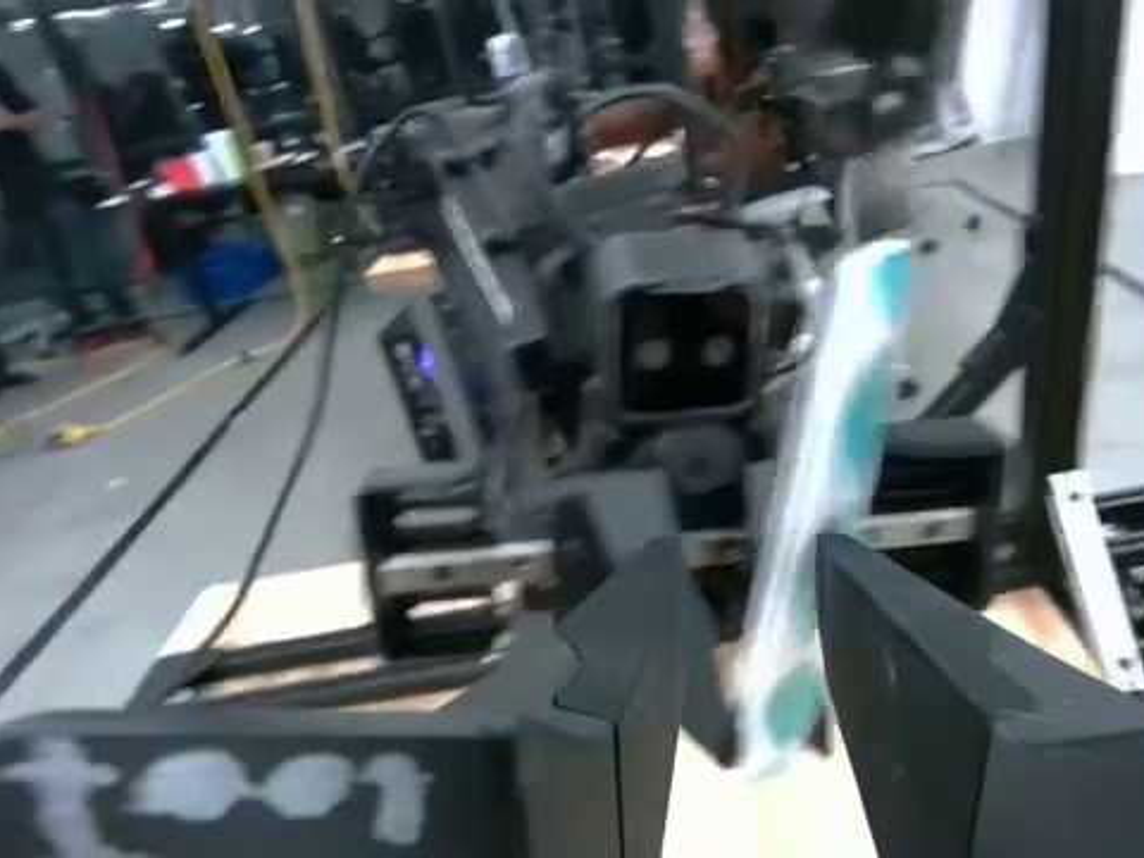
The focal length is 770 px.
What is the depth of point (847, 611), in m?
0.090
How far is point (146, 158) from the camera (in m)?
3.580
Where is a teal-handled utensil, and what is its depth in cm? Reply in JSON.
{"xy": [821, 454], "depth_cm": 10.6}
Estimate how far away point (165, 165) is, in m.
3.417
